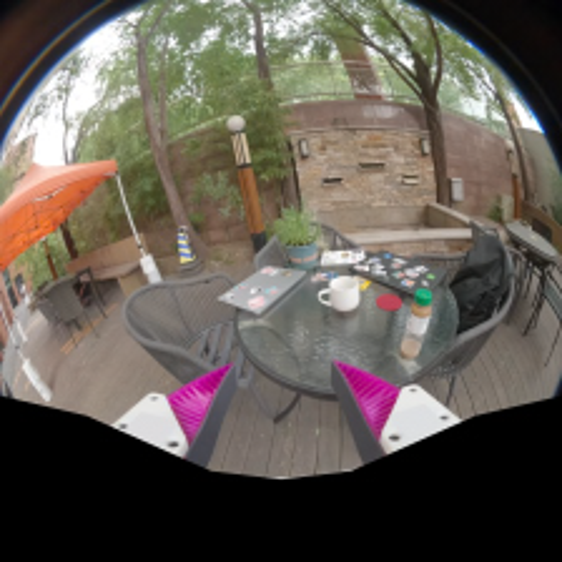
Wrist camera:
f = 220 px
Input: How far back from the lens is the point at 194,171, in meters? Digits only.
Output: 3.30
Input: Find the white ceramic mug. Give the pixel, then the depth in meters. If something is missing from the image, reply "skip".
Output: 344,294, 0.61 m
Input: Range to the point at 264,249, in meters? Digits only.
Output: 1.33
